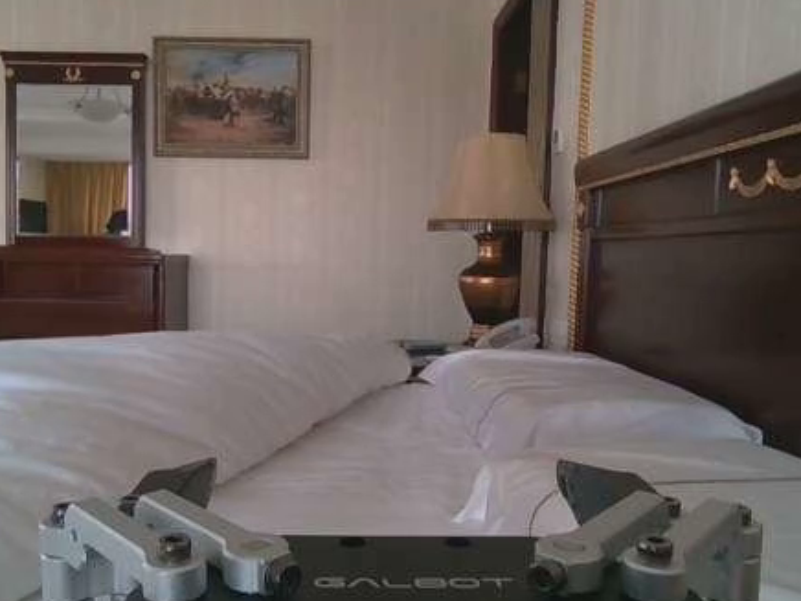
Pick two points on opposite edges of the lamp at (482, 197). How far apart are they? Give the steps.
Physical size: about 55.6 cm
Edge pixels: (463, 142), (517, 298)
Size in pixels = sqrt((517 - 463)^2 + (298 - 142)^2) = 165 px
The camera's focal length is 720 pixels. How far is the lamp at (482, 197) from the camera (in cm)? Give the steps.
Depth = focal length * physical size / size in pixels = 720 * 55.6 / 165 = 242.6 cm
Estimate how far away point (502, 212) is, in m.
2.287
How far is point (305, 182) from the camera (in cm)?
371.6
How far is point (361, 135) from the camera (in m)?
3.695
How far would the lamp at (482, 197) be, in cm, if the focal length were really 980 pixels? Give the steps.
Depth = focal length * physical size / size in pixels = 980 * 55.6 / 165 = 330.2 cm
